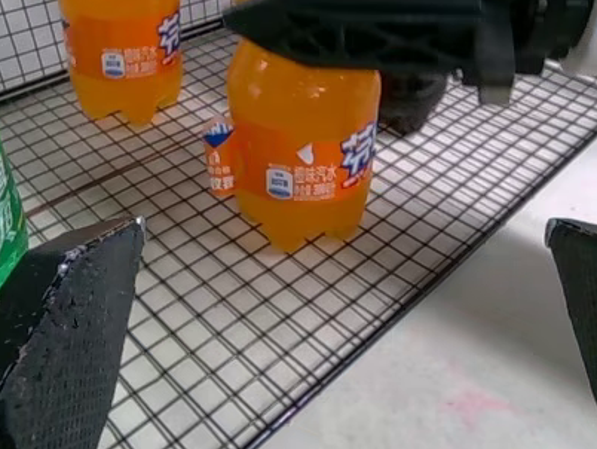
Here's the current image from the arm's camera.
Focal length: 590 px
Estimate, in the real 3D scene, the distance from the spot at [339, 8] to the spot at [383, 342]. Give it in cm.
Roughly 12.9 cm in a straight line.

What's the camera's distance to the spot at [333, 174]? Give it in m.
Around 0.232 m.

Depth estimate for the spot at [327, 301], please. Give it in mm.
Estimated at 245 mm.

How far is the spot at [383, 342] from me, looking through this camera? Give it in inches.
Looks like 9.0 in.

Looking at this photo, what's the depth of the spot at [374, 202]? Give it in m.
Approximately 0.292 m.

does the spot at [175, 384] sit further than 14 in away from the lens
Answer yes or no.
no

